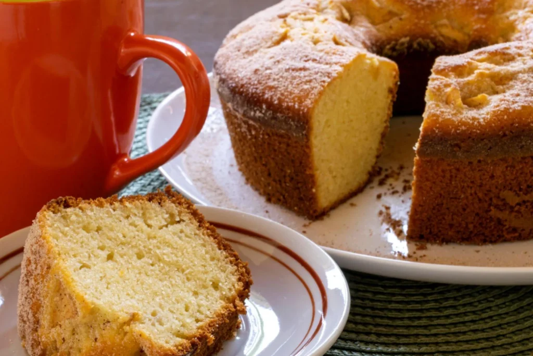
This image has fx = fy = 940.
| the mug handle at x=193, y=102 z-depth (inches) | 19.0 |
